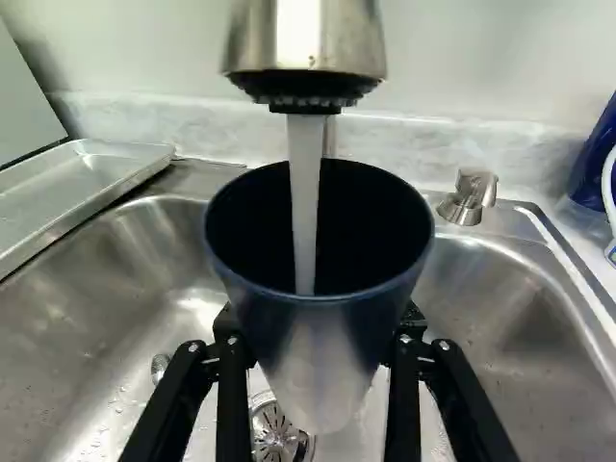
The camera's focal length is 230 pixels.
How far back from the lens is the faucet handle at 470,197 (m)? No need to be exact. 0.26 m
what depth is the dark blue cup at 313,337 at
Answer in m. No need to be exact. 0.07 m
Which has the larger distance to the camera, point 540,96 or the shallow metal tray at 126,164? the shallow metal tray at 126,164
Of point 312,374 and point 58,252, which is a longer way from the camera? point 58,252
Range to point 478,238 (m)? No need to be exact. 0.25 m
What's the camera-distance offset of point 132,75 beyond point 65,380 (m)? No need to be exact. 0.10 m
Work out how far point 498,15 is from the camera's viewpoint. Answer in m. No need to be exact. 0.24 m
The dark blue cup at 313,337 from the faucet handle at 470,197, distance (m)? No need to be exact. 0.27 m
